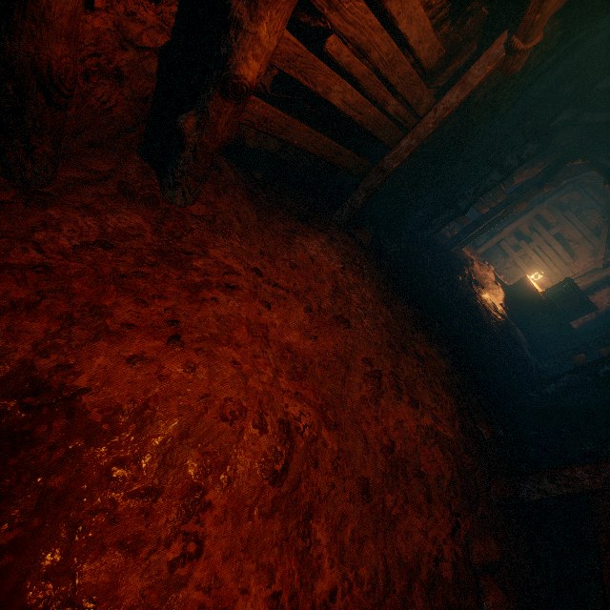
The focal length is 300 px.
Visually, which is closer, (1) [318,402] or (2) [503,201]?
(1) [318,402]

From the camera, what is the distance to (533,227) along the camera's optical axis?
13.2 metres

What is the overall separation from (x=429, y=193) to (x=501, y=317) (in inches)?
164

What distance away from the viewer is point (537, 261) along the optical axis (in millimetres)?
12805

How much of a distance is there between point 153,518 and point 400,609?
5.92 feet

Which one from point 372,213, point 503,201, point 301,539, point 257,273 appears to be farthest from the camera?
point 503,201

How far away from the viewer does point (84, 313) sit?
1761mm

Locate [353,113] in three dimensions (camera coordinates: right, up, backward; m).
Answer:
(0.53, 2.11, -3.38)

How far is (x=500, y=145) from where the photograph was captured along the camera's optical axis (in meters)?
6.32

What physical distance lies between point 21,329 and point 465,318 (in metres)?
7.19

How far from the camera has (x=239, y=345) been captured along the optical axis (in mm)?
2279

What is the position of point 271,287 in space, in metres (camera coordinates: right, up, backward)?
(-0.34, 0.18, -3.10)

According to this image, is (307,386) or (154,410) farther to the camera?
(307,386)

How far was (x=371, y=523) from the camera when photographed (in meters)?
2.29

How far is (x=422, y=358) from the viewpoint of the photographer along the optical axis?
3992 mm

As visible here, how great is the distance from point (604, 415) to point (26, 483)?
21.0 ft

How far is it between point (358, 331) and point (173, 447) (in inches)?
94.7

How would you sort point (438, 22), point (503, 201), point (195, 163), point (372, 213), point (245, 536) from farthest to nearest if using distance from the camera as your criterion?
1. point (503, 201)
2. point (372, 213)
3. point (438, 22)
4. point (195, 163)
5. point (245, 536)

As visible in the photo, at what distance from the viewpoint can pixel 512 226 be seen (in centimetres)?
1304

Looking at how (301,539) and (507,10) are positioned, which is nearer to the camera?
(301,539)

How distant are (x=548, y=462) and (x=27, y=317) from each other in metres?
6.03

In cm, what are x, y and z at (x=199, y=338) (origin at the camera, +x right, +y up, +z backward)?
(-71, -23, -207)

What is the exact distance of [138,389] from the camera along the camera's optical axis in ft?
5.40
